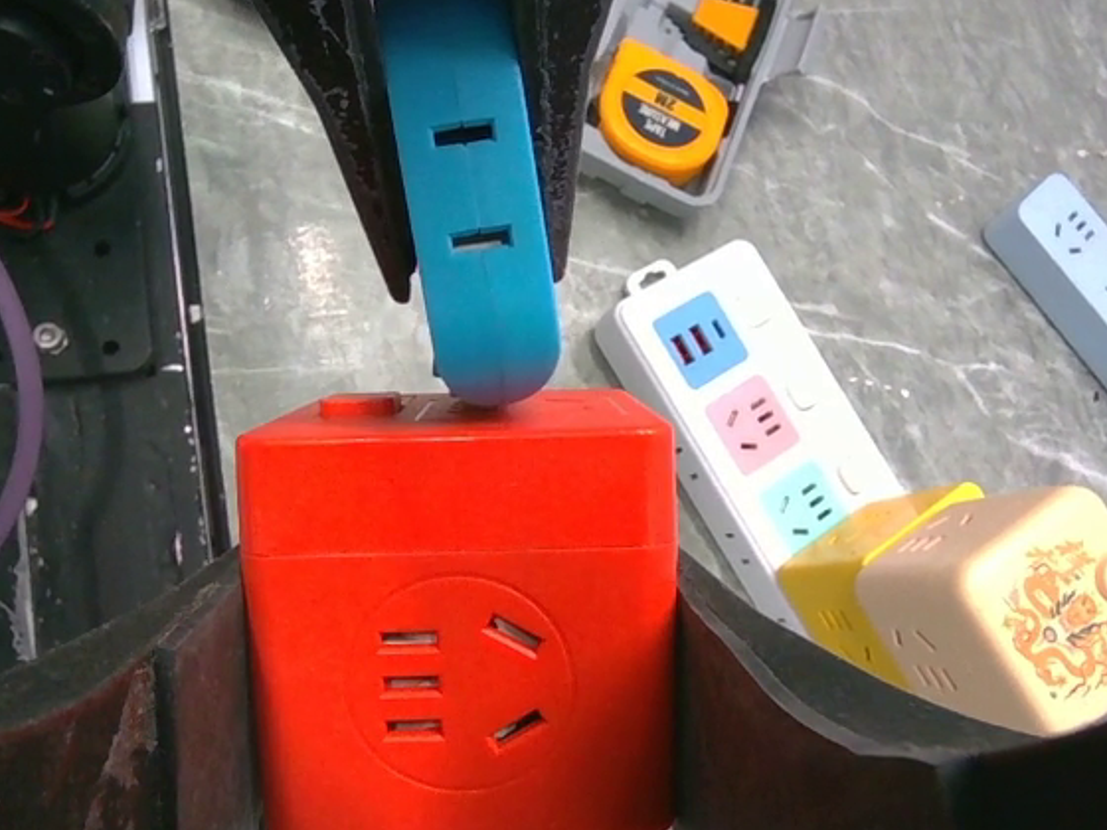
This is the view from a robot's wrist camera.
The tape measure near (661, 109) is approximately 5.9 cm in width.
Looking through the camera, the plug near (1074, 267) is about 43.1 cm away.
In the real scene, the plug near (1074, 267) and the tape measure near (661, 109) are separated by 23.1 cm, point to point.
